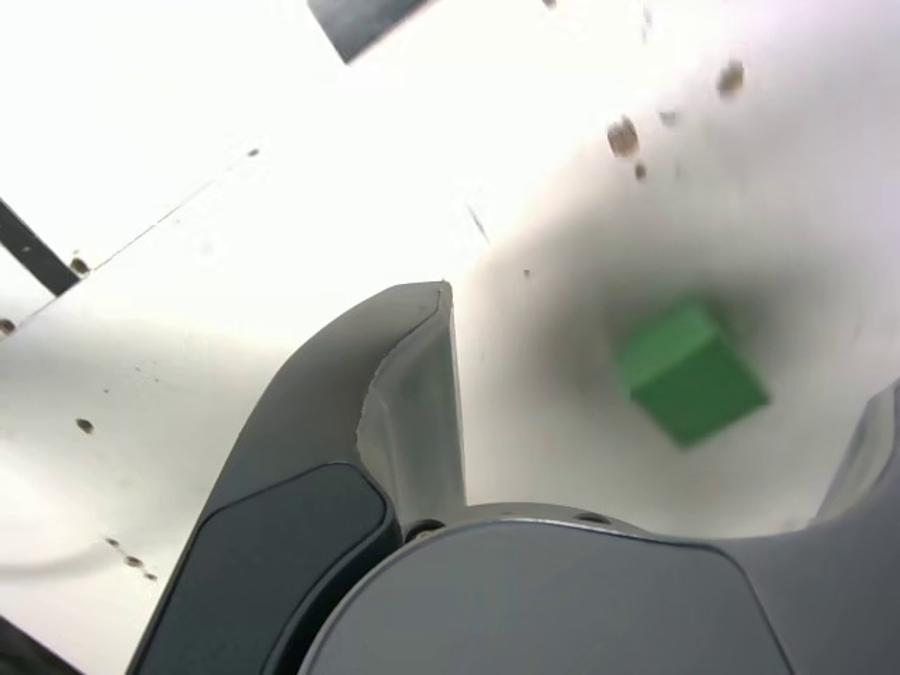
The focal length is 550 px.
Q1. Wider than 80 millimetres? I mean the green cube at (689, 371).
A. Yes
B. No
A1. B.

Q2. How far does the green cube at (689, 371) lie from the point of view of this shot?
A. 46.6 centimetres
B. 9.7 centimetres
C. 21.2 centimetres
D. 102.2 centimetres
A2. C.

